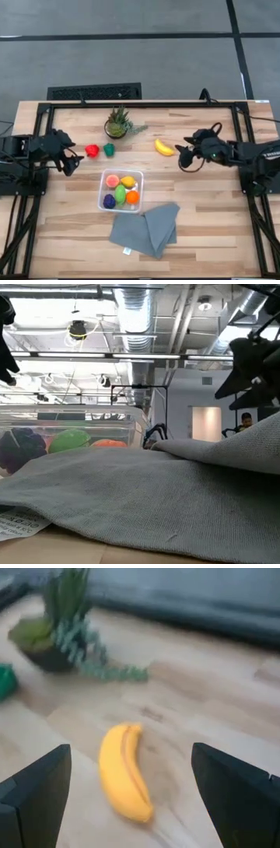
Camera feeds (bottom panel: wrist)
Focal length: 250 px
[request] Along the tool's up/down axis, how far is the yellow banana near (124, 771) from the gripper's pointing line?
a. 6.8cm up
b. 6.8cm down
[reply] b. 6.8cm down
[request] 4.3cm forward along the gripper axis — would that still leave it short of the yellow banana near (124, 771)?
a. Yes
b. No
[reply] a. Yes
